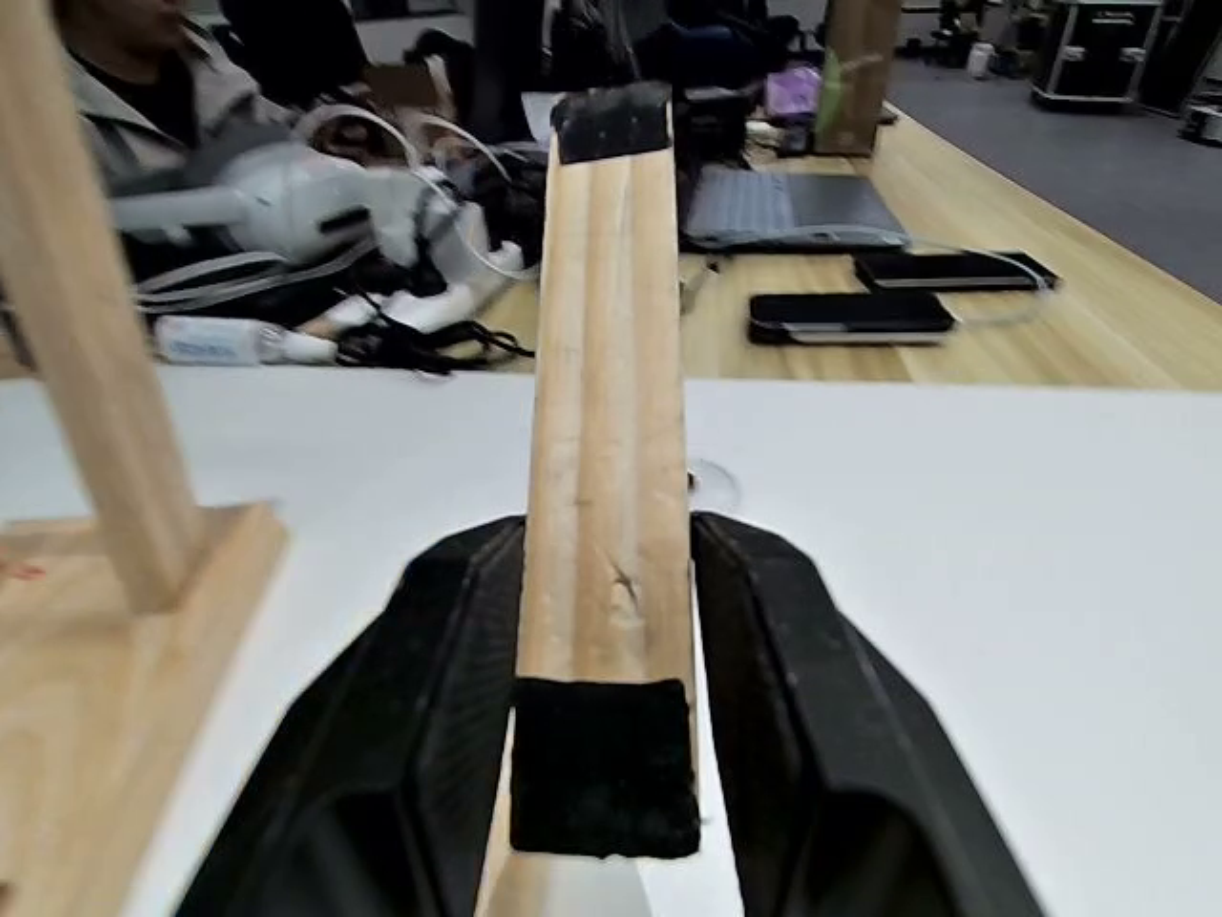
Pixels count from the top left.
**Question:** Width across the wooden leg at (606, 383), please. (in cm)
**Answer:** ~2.9 cm

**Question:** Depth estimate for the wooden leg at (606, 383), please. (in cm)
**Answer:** ~11.5 cm

